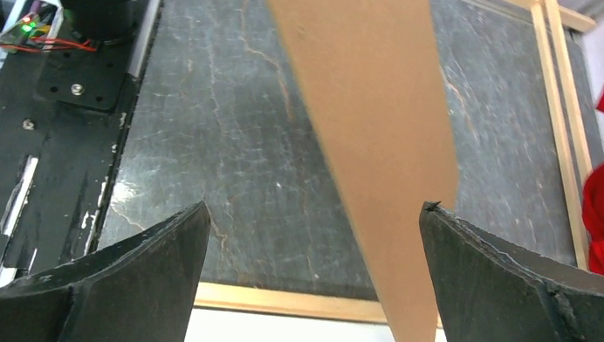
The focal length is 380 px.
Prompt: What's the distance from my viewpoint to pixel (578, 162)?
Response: 0.531 m

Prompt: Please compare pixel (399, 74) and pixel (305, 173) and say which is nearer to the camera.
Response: pixel (399, 74)

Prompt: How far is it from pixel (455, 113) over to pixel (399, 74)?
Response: 0.298 m

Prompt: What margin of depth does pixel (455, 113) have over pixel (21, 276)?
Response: 0.201 m

